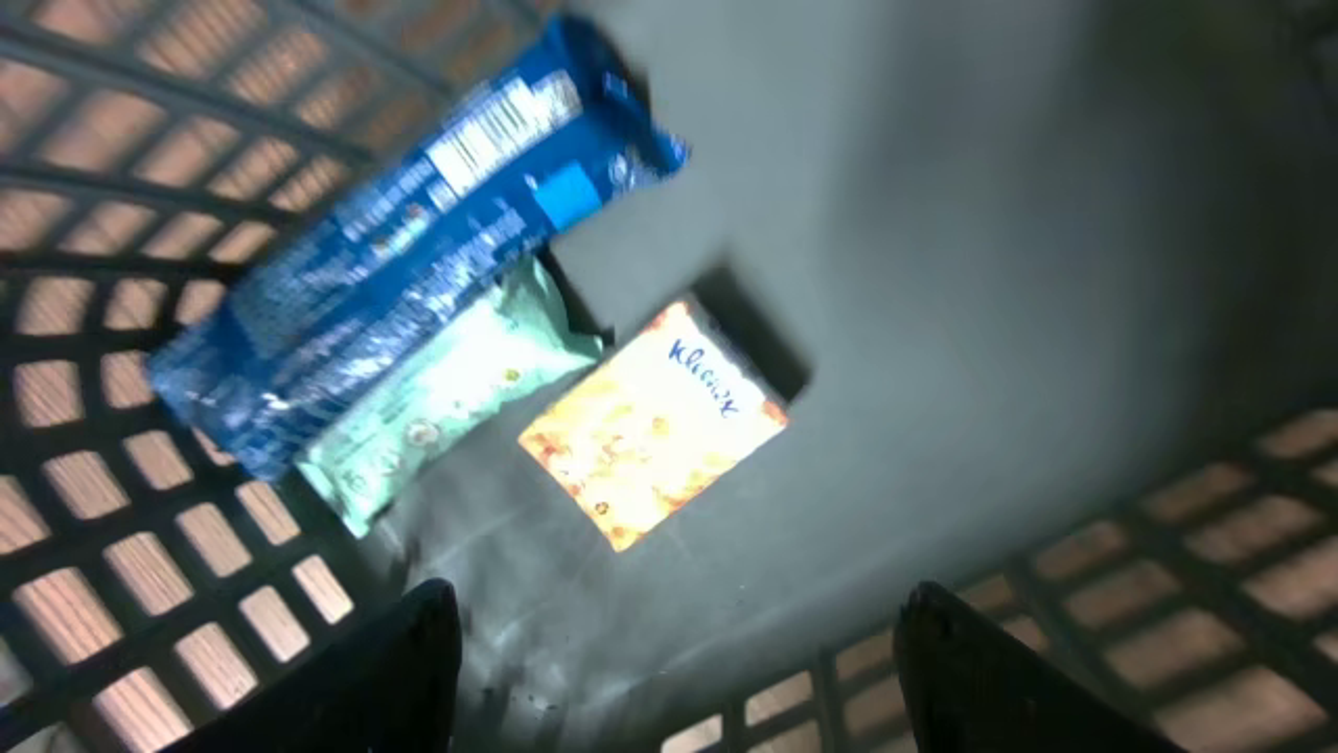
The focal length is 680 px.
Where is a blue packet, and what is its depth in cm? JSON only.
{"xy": [550, 145], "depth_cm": 20.4}
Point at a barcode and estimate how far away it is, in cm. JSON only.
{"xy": [517, 116], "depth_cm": 20.3}
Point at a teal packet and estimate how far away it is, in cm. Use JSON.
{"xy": [504, 352], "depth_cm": 22.3}
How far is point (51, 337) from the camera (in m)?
0.198
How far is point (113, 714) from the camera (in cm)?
18.3
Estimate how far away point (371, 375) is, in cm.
21.9
